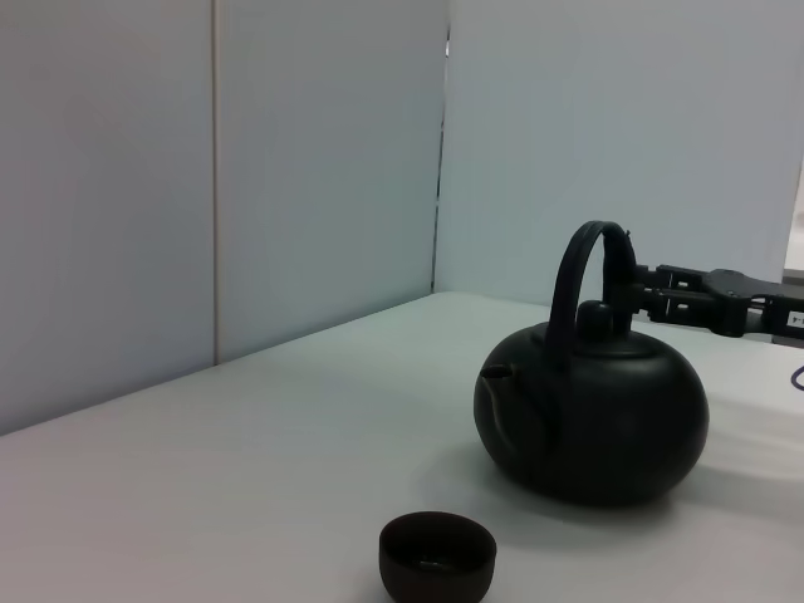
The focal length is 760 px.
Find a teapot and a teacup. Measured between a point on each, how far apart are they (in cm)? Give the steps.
Teapot: at (591, 408), depth ~ 40.2 cm
Teacup: at (437, 559), depth ~ 35.7 cm
Offset across the image ~ 10.5 cm
Depth offset = 40.2 - 35.7 = 4.5 cm
Total distance = sqrt(offset across the image**2 + depth offset**2) = sqrt(10.5**2 + 4.5**2) = 11.4 cm
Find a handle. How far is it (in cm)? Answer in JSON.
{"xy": [583, 251], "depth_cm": 41.8}
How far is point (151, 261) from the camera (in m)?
0.578
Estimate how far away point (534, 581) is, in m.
0.361
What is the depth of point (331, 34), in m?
0.719
